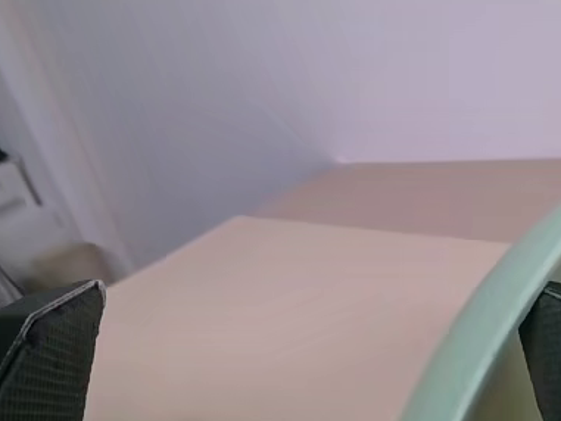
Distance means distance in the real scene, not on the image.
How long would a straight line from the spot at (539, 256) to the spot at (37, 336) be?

Around 0.076 metres.

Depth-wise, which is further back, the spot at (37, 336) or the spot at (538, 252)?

The spot at (538, 252).

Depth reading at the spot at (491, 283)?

Around 0.097 metres.

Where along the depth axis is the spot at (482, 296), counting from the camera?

Around 0.095 metres.

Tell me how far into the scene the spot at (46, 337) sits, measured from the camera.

Around 0.074 metres.

